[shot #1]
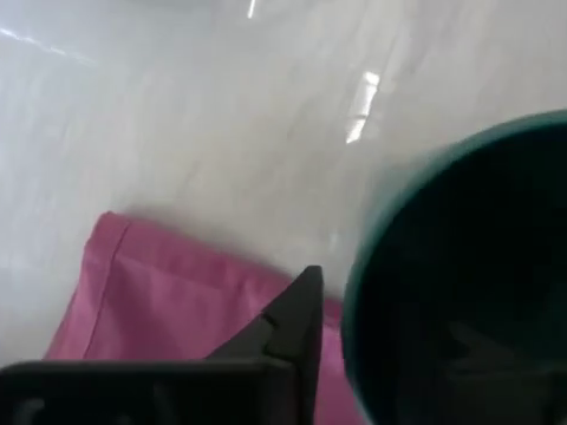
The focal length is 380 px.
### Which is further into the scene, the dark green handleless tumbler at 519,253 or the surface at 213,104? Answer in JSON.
{"estimate": "surface at 213,104"}

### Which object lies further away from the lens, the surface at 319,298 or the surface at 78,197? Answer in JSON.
{"estimate": "surface at 78,197"}

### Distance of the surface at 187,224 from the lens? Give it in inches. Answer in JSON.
{"estimate_in": 7.7}

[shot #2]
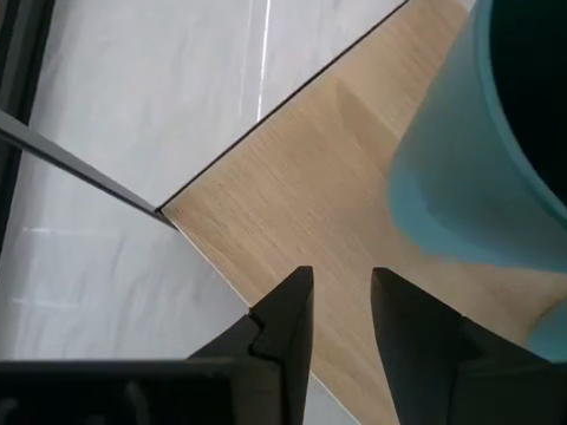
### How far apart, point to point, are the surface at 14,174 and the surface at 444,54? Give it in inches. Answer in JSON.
{"estimate_in": 10.3}

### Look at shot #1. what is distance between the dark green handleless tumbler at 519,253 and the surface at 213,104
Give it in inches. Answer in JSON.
{"estimate_in": 5.8}

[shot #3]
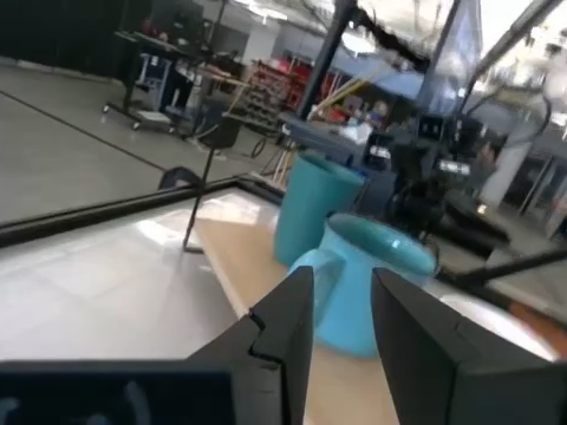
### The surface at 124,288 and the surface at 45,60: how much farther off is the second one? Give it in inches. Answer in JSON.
{"estimate_in": 148.8}

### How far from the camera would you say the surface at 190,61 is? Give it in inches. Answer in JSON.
{"estimate_in": 157.3}

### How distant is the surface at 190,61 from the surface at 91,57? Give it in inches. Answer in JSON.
{"estimate_in": 49.4}

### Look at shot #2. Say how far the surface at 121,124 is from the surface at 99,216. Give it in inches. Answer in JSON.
{"estimate_in": 2.3}

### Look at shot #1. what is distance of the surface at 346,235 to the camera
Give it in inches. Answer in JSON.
{"estimate_in": 7.8}

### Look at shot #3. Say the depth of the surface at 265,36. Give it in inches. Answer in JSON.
{"estimate_in": 154.3}

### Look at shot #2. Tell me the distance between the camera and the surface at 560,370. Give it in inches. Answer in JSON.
{"estimate_in": 1.5}

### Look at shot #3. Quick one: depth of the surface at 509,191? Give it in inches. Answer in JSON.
{"estimate_in": 154.4}

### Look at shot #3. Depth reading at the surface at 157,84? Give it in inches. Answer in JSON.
{"estimate_in": 159.6}

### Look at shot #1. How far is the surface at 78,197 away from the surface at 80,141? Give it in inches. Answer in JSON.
{"estimate_in": 1.1}

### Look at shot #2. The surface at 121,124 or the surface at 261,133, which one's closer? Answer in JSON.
{"estimate": "surface at 261,133"}

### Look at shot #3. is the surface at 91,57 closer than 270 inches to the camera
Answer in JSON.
{"estimate": true}

